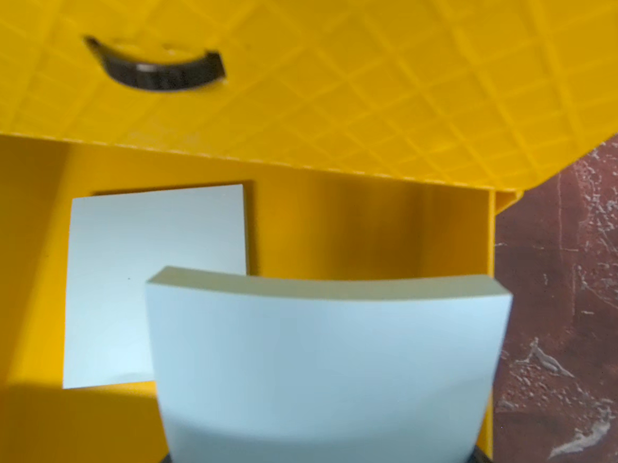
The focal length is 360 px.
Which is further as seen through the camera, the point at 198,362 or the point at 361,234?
the point at 361,234

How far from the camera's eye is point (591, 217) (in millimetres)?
184

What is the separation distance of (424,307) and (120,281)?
0.134 metres

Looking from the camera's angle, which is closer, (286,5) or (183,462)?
(286,5)

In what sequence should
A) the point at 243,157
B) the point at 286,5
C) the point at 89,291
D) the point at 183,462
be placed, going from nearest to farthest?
1. the point at 286,5
2. the point at 183,462
3. the point at 243,157
4. the point at 89,291

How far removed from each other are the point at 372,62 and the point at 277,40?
0.017m

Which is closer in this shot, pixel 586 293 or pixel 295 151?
pixel 295 151

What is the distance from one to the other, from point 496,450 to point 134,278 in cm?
17.6

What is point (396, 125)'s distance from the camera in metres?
0.079

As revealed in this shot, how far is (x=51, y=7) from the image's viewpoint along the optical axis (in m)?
0.063

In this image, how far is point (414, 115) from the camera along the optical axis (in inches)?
2.98

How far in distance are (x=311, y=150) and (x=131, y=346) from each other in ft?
0.371

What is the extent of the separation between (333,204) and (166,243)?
7.8 centimetres

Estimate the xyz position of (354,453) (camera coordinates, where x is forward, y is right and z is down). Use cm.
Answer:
(7.1, 0.9, 4.3)

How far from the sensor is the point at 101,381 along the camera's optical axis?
0.146 meters

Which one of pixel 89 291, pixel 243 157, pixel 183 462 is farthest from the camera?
pixel 89 291

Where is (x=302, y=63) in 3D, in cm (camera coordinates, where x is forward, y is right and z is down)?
(6.7, -0.1, -2.8)

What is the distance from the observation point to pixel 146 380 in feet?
0.481

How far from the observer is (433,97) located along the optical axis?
70mm

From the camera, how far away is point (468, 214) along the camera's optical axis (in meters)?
0.129

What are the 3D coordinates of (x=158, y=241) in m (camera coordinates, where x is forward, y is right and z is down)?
(0.159, -0.066, 0.004)

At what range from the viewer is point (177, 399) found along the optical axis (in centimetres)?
7.4
